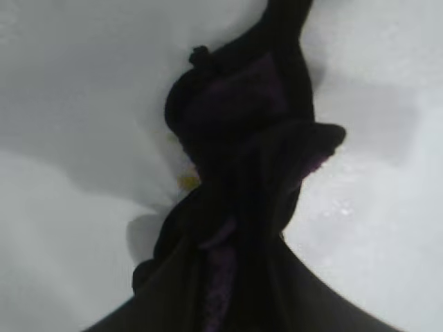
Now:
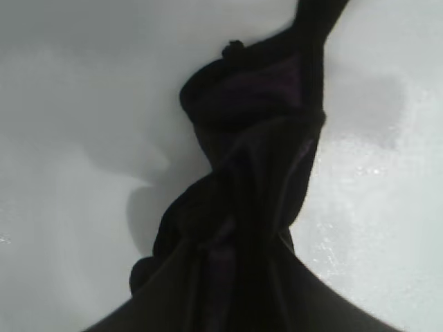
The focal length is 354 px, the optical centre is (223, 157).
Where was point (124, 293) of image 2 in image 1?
[78, 229]
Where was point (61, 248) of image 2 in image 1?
out of view
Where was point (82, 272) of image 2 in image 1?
[21, 207]
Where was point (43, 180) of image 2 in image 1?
out of view
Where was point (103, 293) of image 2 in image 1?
[53, 232]
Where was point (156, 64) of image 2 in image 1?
out of view
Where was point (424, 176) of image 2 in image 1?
out of view
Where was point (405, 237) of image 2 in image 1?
[421, 120]
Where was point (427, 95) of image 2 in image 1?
out of view
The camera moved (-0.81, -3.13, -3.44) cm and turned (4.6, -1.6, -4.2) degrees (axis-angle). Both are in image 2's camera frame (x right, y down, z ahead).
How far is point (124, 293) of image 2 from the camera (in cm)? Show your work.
Same point in image 1: (78, 229)
Lens distortion: small
Corrected for the turn = (78, 229) rotated by (-4.6, 1.6, 4.2) degrees = (81, 247)
Shift in y = 247 − 293 = -46 px
Pixels from centre = 247 − 157 = 90 px
Depth = (focal length × move down − pixels from centre × move ahead) / shift = (354 × (-3.13) − 90 × (-3.44)) / (-46) = (-1108.02 − (-309.6)) / (-46) = -798.42 / (-46) = 17.4 cm
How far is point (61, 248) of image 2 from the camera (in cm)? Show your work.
Same point in image 1: out of view, so can't triangulate
Estimated depth ≈ 17.5 cm
